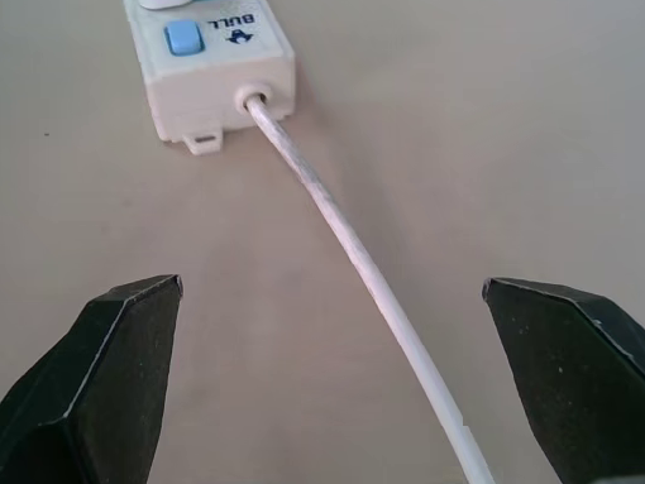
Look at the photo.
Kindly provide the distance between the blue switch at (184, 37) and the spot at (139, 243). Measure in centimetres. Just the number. 7.7
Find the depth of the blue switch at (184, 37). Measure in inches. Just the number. 7.1
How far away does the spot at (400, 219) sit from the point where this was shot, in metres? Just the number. 0.191
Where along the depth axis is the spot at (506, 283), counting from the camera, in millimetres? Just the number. 100
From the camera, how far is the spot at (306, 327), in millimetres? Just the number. 157
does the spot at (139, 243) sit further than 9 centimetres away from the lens yes
